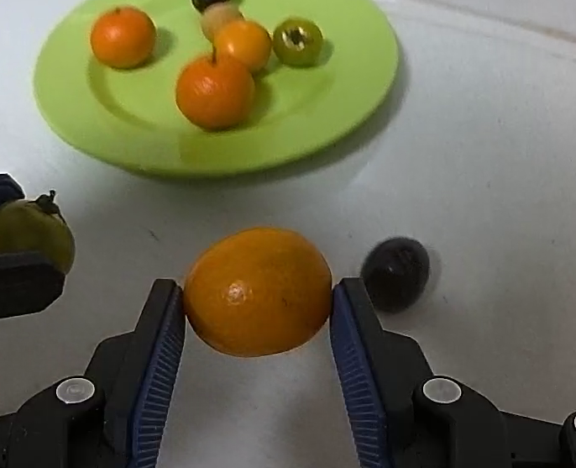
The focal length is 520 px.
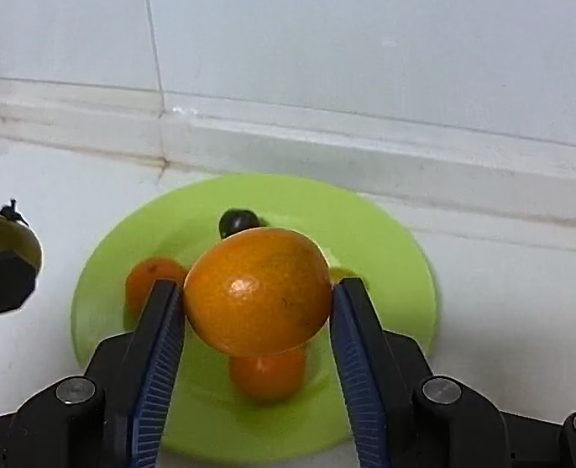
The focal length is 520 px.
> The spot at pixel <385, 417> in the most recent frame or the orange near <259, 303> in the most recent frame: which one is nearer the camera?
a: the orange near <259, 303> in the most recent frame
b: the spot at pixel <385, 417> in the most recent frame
b
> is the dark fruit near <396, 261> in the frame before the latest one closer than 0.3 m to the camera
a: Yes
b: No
a
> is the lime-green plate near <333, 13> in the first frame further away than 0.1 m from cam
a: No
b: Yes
b
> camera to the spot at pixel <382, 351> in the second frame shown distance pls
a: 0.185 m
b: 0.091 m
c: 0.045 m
b
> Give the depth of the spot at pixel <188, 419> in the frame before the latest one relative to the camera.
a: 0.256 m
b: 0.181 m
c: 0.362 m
b
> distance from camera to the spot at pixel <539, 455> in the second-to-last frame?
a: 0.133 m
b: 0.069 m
b
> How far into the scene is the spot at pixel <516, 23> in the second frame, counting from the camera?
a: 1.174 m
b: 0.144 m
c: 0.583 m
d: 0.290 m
d
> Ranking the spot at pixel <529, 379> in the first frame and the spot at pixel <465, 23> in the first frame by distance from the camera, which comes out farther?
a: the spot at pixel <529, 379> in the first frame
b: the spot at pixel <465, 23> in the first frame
b
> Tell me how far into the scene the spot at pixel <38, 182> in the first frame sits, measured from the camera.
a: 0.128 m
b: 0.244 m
b
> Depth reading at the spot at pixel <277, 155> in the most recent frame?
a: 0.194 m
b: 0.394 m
b
